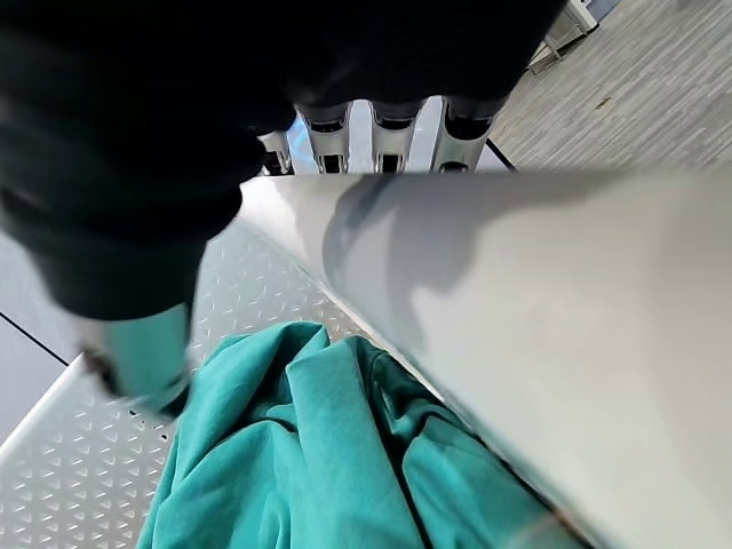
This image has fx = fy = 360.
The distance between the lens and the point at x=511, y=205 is 2.5 in.
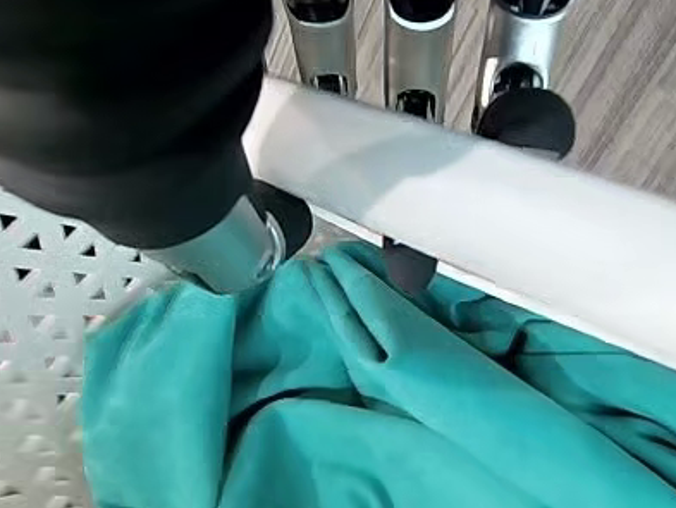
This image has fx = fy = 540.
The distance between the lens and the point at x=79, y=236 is 6.0 in.
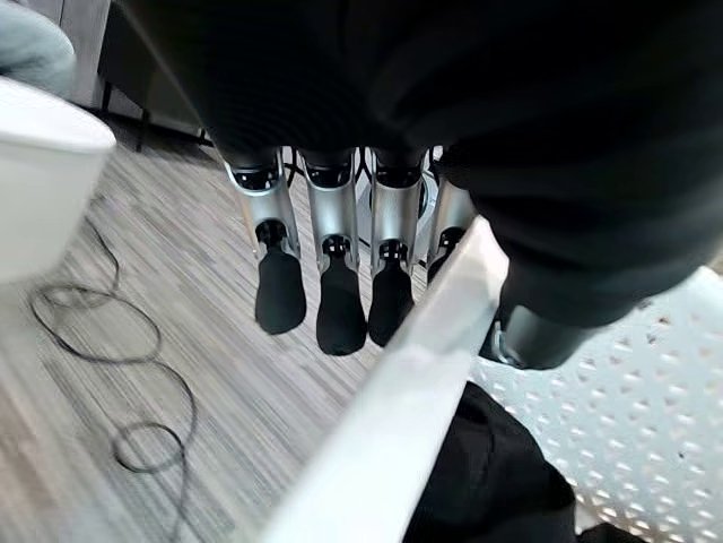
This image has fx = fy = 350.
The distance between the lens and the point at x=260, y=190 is 4.6 in.
